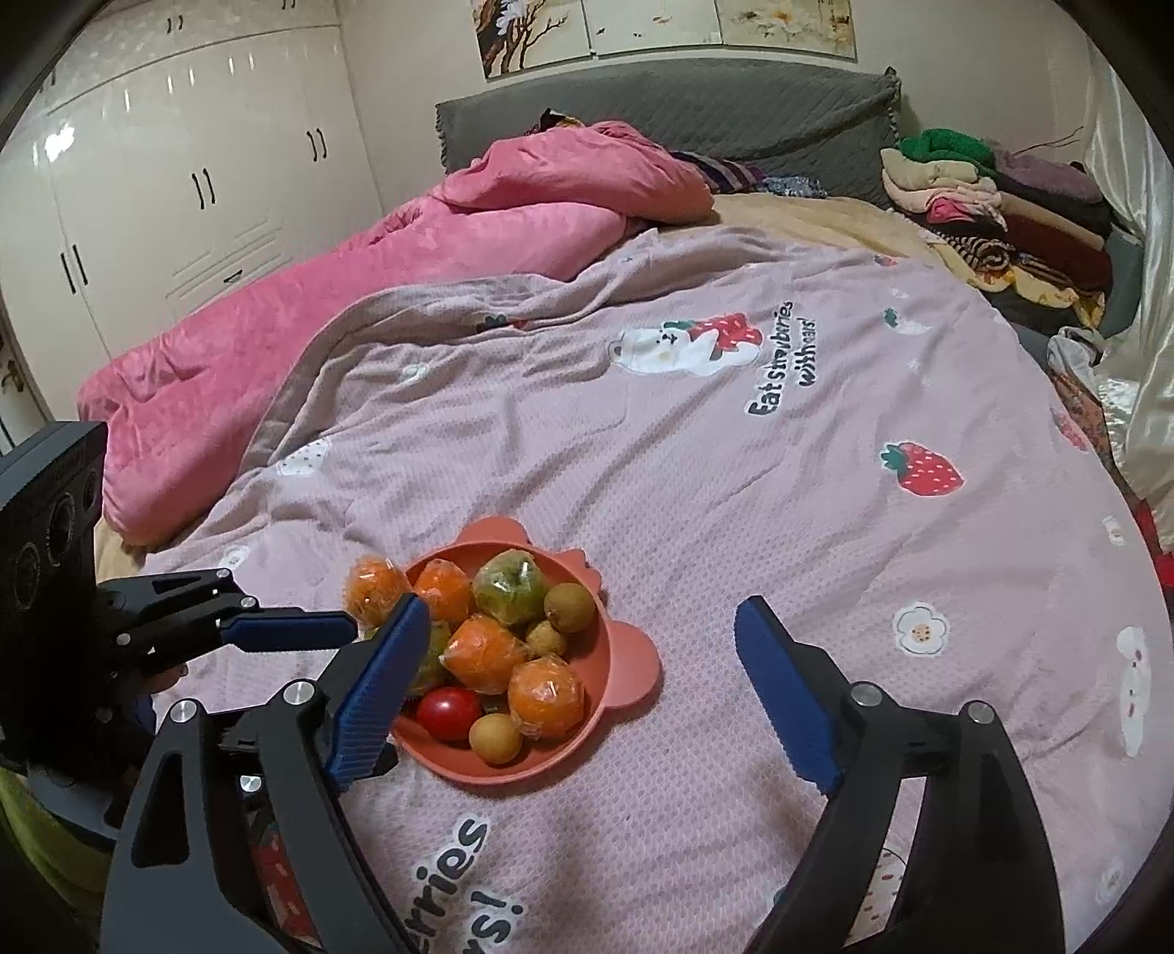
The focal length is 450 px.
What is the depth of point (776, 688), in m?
0.085
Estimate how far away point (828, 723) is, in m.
0.064
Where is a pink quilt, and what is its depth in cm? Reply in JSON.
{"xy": [544, 203], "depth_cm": 70.1}
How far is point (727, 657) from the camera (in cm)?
20.4
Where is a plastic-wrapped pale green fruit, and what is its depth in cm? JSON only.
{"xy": [511, 584], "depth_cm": 22.4}
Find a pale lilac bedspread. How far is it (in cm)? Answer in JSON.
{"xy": [706, 412], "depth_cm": 34.9}
